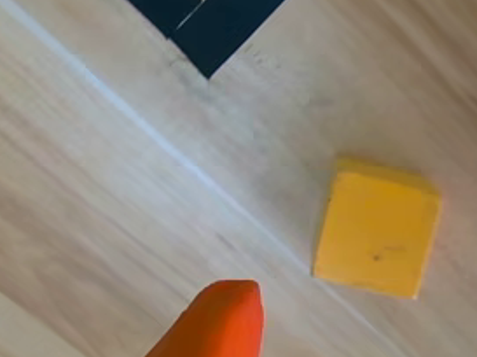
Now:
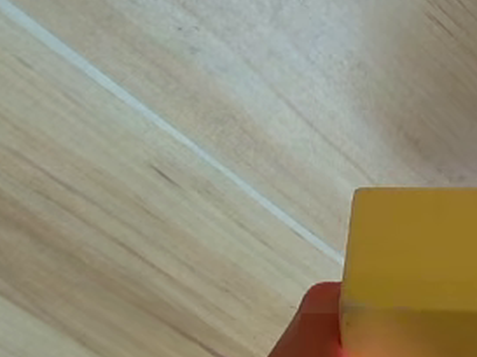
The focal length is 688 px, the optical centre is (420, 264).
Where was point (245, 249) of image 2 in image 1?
[279, 301]
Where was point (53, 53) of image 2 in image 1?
[159, 147]
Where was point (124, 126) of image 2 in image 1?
[202, 203]
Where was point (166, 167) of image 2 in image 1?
[228, 234]
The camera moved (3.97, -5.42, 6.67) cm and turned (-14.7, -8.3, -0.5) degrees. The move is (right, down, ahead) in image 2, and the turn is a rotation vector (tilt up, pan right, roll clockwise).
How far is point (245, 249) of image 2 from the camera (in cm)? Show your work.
Match in image 1: (279, 301)
Lens distortion: small
Without the rotation = (279, 301) rotated by (14.7, 8.3, 0.5) degrees = (380, 122)
Shift in x = 380 − 245 = 135 px
Pixels from centre = 380 − 420 = -40 px
Depth = (focal length × move right − pixels from centre × move ahead) / shift = (688 × 3.97 − (-40) × 6.67) / 135 = (2731.36 − (-266.8)) / 135 = 2998.16 / 135 = 22.2 cm
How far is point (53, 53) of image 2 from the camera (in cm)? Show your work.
Match in image 1: (159, 147)
Lens distortion: too large to triangulate
Depth by eye ≈ 18.8 cm
